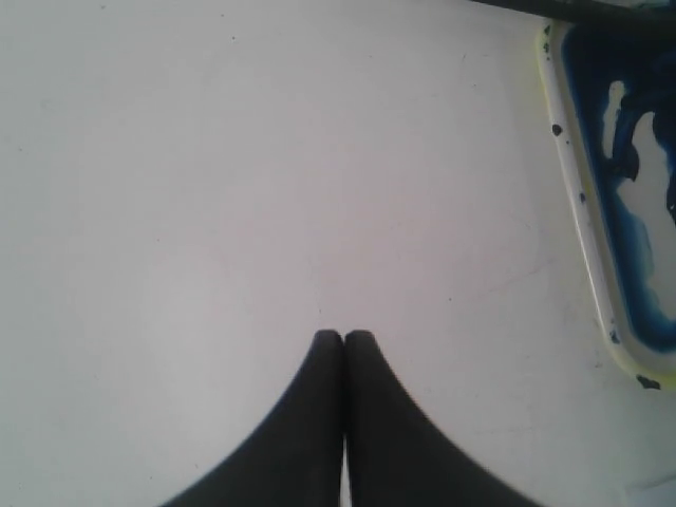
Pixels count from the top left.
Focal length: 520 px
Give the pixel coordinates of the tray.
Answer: (592,265)
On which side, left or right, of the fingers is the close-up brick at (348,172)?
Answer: not visible
